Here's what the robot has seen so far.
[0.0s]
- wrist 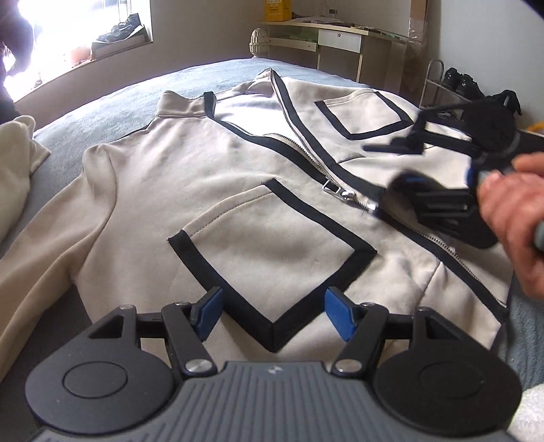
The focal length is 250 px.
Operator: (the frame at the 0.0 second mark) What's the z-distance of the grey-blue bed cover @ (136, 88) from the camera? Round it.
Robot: Looks like 60 cm.
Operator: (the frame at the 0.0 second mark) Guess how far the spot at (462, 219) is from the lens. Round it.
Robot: 18 cm.
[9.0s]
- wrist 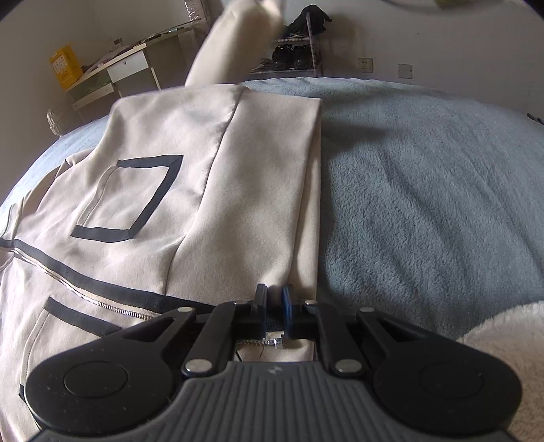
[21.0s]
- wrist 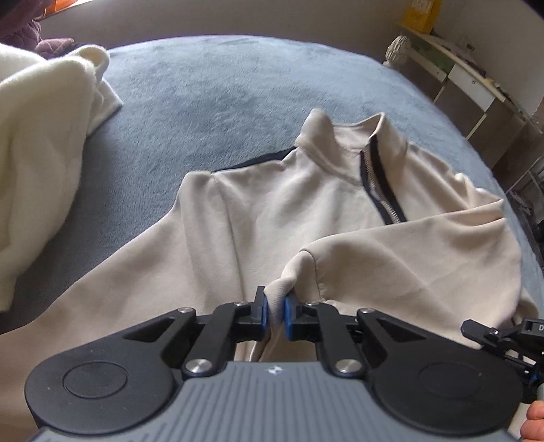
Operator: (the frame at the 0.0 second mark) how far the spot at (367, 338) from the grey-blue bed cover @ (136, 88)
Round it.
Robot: Approximately 83 cm.
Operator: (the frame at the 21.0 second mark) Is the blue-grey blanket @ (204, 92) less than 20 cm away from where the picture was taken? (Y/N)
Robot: N.
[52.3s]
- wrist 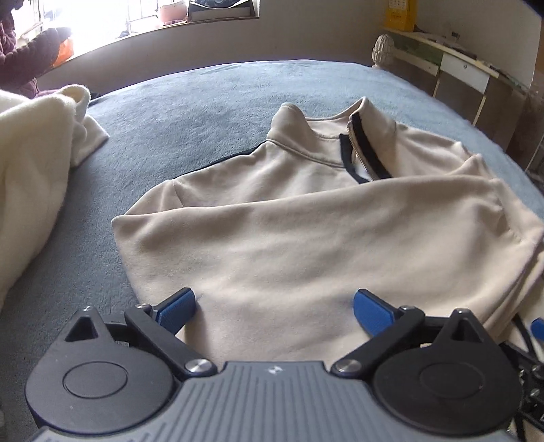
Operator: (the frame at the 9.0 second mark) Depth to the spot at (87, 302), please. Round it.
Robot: Around 16 cm.
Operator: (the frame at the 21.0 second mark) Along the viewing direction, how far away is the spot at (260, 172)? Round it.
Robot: Depth: 25 cm.
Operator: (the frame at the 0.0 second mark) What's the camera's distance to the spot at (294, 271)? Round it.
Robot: It's 18 cm away.
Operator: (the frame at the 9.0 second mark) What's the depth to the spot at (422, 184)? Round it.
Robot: It's roughly 19 cm from the lens.
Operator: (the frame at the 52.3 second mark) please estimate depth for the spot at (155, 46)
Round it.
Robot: It's about 93 cm away.
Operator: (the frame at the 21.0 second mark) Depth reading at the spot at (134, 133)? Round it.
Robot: About 27 cm from the camera.
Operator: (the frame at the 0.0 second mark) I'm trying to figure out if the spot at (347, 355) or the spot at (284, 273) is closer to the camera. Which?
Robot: The spot at (347, 355) is in front.
